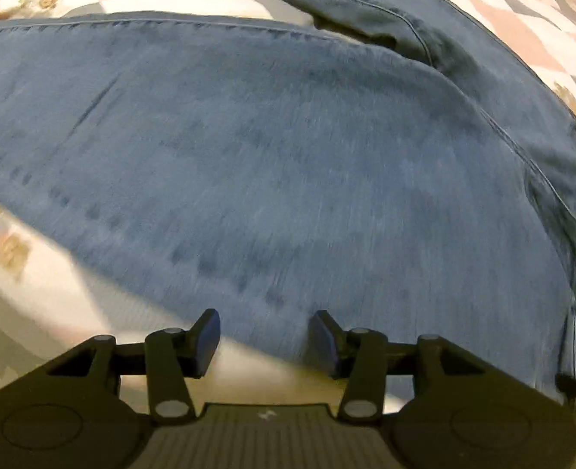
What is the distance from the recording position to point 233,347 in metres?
0.17

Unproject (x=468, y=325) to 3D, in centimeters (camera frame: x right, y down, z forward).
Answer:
(12.0, 5.9, 18.2)

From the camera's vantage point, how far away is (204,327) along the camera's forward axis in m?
0.11

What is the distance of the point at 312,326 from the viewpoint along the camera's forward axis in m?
0.17

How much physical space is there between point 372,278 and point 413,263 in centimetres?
3.0

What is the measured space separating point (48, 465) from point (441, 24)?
0.45 meters

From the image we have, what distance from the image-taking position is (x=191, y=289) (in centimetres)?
16.7

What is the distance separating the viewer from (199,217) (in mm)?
177

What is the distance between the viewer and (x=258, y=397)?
16.8 cm

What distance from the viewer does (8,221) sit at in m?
0.16

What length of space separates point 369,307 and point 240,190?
0.330 feet

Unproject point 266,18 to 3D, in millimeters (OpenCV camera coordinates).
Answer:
(-16, -188, 233)

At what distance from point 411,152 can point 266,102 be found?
0.341 feet

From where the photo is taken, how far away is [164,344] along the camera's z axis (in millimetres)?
89

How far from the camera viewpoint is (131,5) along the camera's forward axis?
0.719 ft

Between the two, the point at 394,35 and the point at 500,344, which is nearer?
the point at 500,344

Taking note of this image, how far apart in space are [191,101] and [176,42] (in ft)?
0.20

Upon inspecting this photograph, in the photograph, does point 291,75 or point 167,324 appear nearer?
point 167,324

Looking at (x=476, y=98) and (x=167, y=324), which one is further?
(x=476, y=98)

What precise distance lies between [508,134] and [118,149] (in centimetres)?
30.5

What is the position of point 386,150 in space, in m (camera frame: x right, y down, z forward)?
(0.066, -0.056, 0.203)
